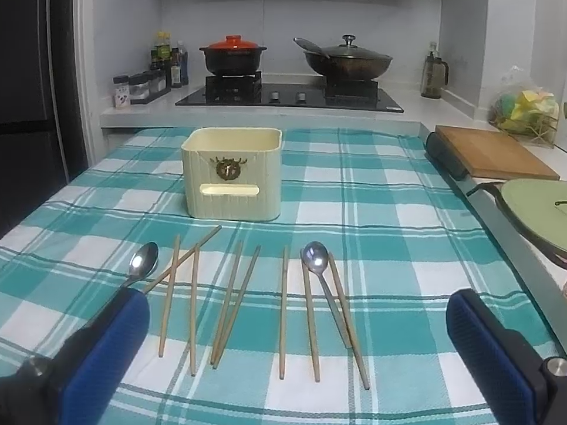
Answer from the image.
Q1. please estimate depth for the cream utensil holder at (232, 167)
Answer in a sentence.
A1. Along the camera's viewing axis, the cream utensil holder at (232, 167) is 56 cm out.

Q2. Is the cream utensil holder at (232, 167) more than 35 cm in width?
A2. no

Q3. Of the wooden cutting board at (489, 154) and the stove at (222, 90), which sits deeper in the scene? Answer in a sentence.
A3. Given the wooden cutting board at (489, 154) and the stove at (222, 90), the farther one from the lens is the stove.

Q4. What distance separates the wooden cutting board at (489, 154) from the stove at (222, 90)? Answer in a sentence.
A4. Between the wooden cutting board at (489, 154) and the stove at (222, 90), the distance is 93 cm.

